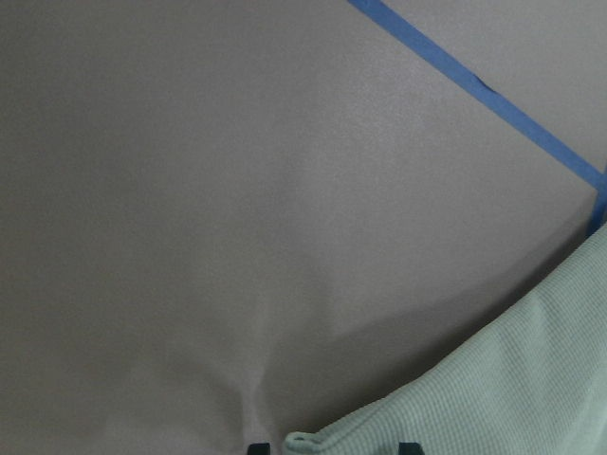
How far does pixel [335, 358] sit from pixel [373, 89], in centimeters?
11.2 centimeters
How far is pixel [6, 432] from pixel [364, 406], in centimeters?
12.8 centimeters
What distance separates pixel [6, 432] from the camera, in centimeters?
13.7 centimeters
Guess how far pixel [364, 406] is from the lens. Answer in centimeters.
18.5 centimeters
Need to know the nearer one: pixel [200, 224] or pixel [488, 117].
pixel [200, 224]
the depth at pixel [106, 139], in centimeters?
15.0 centimeters
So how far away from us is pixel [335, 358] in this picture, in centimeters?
17.9 centimeters
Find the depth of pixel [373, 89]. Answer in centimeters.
18.4 centimeters
